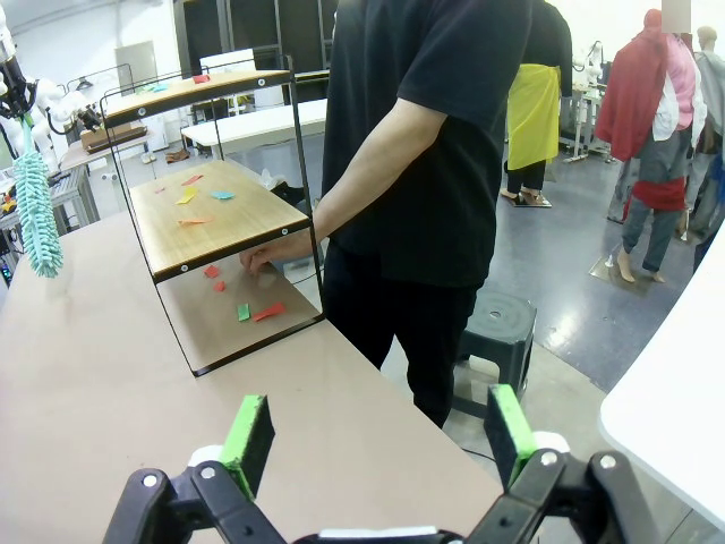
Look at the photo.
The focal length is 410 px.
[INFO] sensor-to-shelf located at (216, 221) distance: 51.6 centimeters
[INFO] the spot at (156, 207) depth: 58.6 centimeters
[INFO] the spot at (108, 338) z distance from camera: 57.5 centimeters
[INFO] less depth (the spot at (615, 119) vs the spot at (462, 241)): the spot at (462, 241)
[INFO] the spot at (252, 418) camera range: 12.1 centimeters
